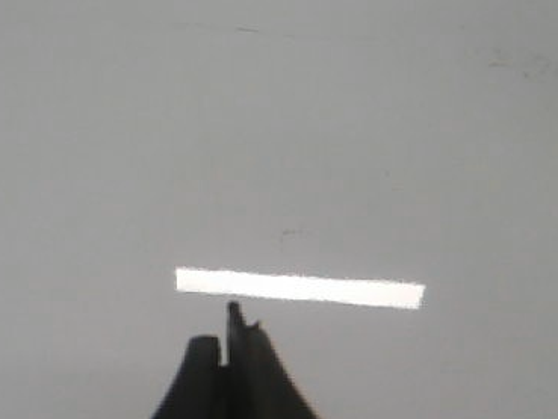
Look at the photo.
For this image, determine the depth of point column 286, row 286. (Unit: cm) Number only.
34.4
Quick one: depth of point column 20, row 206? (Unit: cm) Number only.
34.2
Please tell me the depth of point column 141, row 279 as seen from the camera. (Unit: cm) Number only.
34.0
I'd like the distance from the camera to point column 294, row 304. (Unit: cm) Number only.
34.3
